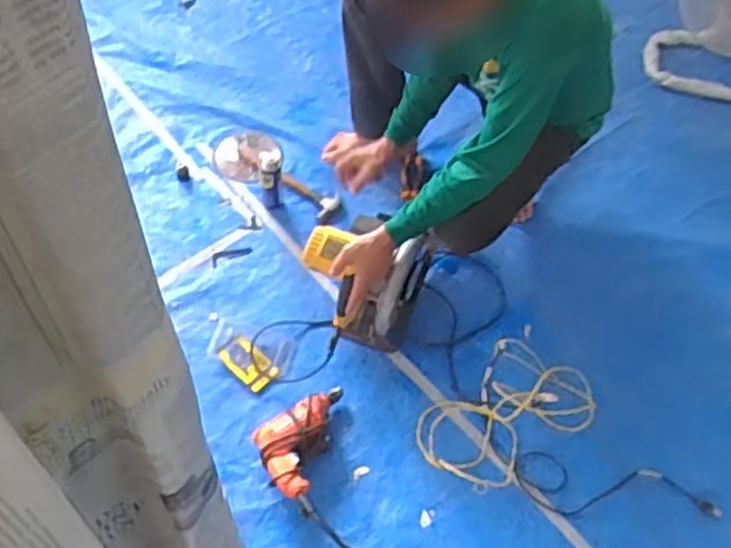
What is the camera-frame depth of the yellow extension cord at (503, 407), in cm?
152.9
